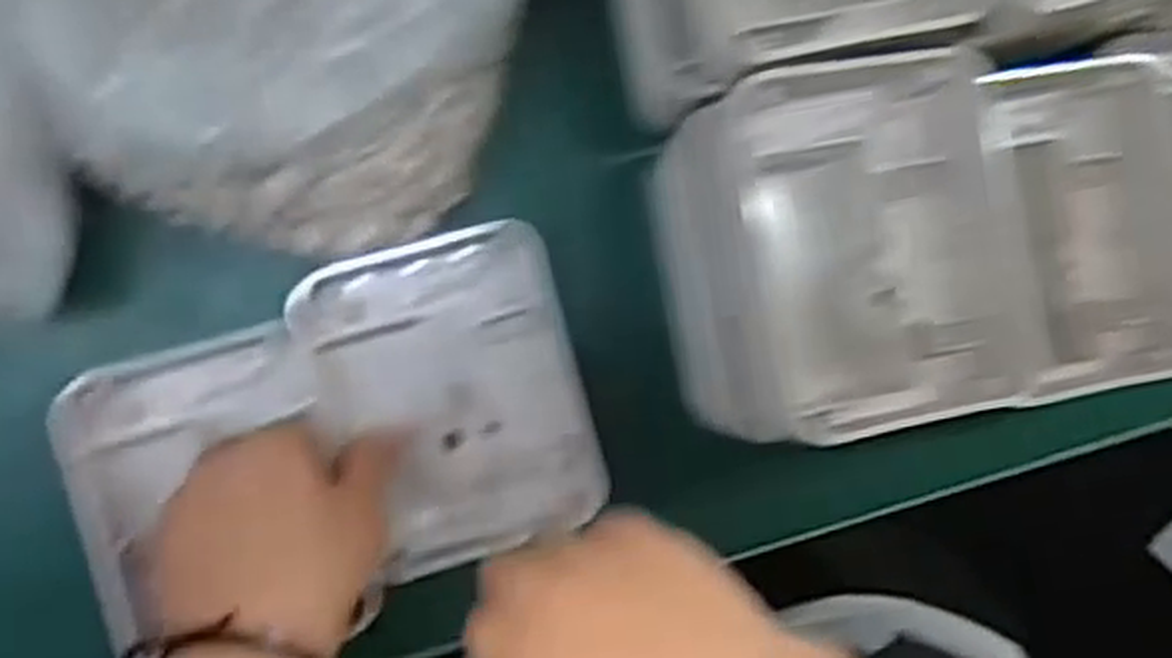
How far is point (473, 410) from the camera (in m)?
0.478
